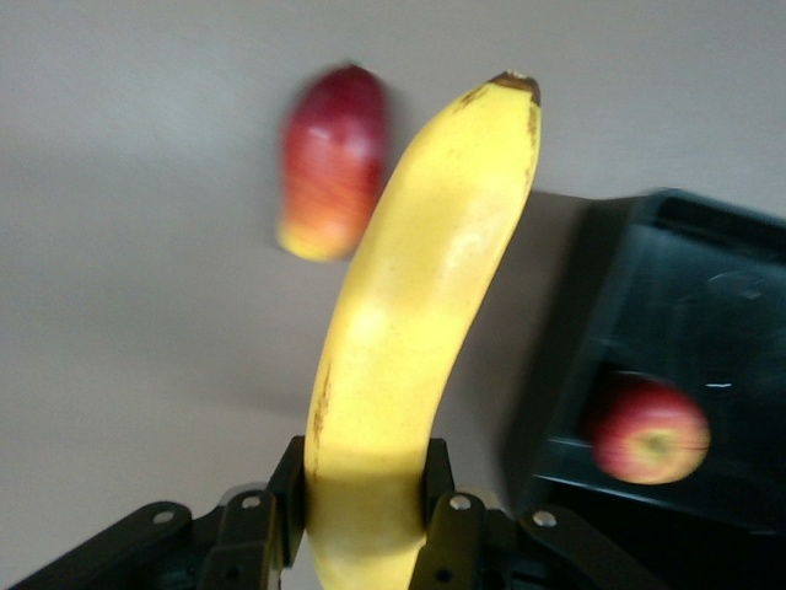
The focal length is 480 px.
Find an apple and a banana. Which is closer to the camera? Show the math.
Apple: pixel (645, 430), depth ≈ 30.7 cm
Banana: pixel (432, 246), depth ≈ 11.8 cm
Comparison: 11.8 < 30.7
Answer: banana
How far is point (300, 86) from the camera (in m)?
0.318
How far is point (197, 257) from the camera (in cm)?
34.8
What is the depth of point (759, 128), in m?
0.322
